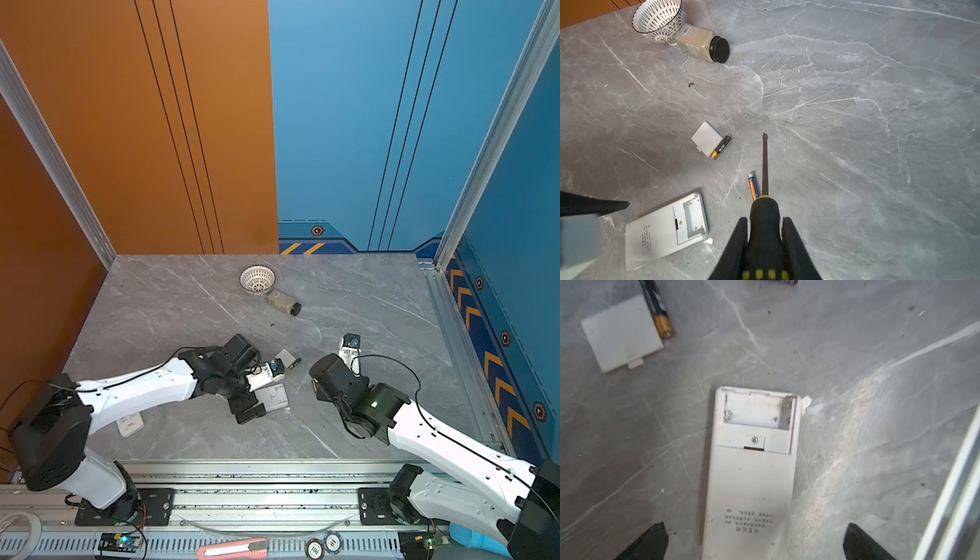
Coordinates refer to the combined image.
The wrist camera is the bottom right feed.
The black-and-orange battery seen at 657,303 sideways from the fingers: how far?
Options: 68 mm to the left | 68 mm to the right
68 mm to the left
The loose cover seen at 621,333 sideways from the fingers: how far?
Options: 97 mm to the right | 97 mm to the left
97 mm to the left
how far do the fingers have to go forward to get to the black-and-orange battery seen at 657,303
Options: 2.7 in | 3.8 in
3.8 in
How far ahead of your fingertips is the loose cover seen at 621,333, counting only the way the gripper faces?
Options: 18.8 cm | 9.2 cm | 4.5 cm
9.2 cm
